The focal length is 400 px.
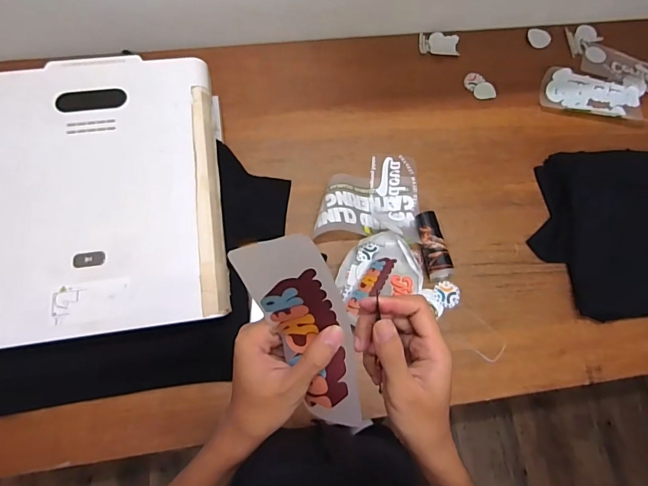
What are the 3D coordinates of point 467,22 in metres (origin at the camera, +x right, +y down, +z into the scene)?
(0.371, -0.573, 1.040)

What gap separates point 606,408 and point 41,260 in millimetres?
1898

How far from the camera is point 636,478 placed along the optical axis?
149.0 cm

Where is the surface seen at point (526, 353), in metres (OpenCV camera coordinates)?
(0.410, 0.225, 0.814)

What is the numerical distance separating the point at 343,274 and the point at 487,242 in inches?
12.86

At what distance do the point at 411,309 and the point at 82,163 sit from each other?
0.64m

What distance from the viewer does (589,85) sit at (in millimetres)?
1025

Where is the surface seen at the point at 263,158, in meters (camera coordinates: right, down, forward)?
(-0.136, -0.190, 0.905)

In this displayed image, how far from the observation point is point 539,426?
1531 millimetres

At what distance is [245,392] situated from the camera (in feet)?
1.02

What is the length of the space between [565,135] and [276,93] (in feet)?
2.33

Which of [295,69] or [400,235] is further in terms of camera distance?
[295,69]

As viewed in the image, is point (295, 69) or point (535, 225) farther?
point (295, 69)

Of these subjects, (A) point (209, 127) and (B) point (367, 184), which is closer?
(A) point (209, 127)

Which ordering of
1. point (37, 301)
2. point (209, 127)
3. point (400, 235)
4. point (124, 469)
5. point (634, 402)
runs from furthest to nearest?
point (634, 402) → point (124, 469) → point (400, 235) → point (209, 127) → point (37, 301)

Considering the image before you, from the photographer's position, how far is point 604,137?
97.4cm

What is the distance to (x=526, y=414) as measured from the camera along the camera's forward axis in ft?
5.04

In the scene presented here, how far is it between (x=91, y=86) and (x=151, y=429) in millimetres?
637

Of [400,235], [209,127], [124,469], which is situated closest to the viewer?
[209,127]

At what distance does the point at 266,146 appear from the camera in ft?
3.03

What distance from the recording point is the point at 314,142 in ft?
3.08

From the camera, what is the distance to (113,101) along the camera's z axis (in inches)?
29.22

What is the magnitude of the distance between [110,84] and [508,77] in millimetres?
915
